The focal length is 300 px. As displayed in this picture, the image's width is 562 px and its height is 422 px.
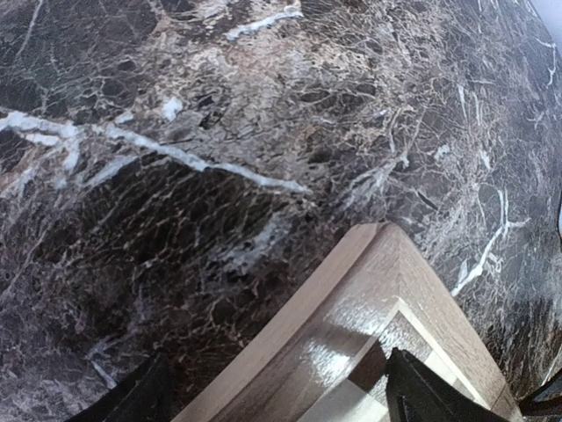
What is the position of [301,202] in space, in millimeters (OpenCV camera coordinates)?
(11, -4, 117)

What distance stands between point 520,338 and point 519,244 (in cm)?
7.8

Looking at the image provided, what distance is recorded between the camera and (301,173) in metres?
0.118

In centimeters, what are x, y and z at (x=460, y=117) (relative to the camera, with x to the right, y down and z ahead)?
(11.4, -5.8, 15.3)

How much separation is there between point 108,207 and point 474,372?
172 mm

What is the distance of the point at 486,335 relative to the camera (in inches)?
6.00

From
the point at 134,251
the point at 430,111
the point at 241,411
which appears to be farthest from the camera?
the point at 430,111

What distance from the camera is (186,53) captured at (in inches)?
4.20

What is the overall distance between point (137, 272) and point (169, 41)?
91mm

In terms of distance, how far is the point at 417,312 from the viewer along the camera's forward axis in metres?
0.095

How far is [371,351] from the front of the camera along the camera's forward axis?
0.288 ft

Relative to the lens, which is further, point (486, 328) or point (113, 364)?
point (486, 328)

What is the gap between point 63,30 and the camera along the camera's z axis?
90mm

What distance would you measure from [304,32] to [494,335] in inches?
8.61

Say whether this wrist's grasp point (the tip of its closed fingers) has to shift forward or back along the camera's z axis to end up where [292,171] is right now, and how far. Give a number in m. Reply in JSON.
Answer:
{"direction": "forward", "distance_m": 0.025}

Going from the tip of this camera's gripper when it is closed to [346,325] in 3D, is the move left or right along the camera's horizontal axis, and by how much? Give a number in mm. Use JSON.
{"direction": "right", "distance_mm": 19}

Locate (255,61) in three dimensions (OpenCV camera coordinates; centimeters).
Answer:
(-0.8, -6.3, 11.5)

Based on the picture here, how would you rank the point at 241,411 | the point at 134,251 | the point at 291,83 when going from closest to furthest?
the point at 241,411
the point at 134,251
the point at 291,83

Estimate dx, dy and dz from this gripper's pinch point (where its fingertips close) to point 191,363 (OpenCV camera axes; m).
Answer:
(-0.033, 0.002, 0.008)

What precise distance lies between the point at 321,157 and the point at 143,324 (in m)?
0.094

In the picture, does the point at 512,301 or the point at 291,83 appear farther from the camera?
the point at 512,301

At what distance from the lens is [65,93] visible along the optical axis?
9.1 centimetres

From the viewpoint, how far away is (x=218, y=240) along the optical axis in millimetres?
107

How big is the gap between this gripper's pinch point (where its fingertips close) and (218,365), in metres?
0.026

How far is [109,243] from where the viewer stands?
9.5 cm

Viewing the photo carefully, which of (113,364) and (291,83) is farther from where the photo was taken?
(291,83)

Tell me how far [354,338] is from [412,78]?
13.6 centimetres
